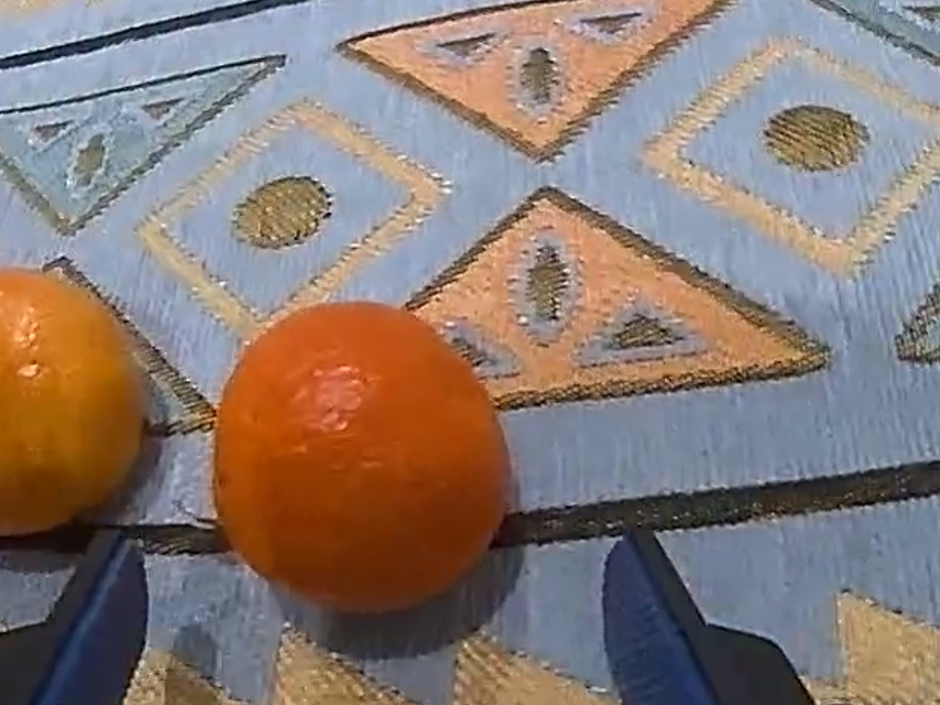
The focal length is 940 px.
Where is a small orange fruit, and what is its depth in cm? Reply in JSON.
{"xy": [363, 468], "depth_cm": 10.9}
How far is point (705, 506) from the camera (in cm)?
12.5
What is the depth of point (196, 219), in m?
0.183
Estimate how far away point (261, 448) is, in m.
0.114
